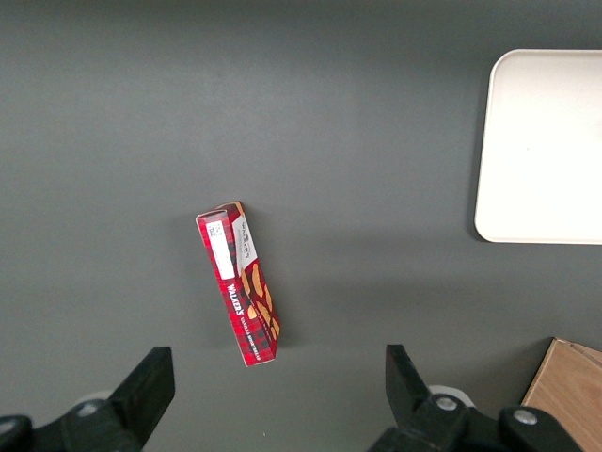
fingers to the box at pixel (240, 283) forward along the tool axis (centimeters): 31
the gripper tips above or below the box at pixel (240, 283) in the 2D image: below
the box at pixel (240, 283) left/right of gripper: left
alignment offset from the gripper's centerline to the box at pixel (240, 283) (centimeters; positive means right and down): [-7, 7]
